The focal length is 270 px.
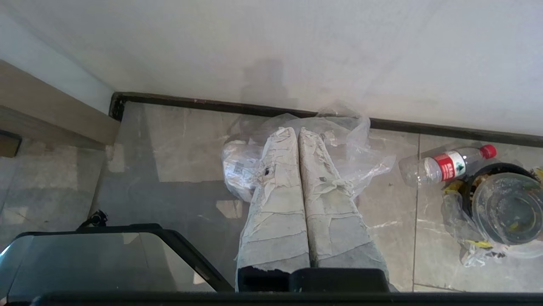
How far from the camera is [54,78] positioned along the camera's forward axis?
557 millimetres

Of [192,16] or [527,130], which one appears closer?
[192,16]

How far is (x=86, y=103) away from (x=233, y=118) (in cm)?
35.1

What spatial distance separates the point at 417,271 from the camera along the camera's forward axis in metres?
0.617

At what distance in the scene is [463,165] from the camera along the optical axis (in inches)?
25.28

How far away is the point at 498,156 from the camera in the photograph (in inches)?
26.31

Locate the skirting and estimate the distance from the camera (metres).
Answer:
[191,102], 0.742 metres

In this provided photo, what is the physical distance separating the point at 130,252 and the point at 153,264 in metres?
0.043

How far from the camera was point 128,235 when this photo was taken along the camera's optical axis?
0.443m

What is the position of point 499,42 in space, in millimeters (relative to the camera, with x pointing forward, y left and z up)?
(364, -303, 148)

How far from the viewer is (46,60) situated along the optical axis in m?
0.534

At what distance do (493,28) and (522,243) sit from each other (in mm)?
494

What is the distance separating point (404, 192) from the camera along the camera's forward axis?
25.99 inches

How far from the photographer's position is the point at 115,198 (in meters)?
0.712

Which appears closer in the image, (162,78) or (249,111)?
(162,78)

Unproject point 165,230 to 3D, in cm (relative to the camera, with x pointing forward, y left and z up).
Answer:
(46.7, 18.3, -13.2)

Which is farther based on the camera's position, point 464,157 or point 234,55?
point 464,157

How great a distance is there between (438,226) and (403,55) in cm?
43.0
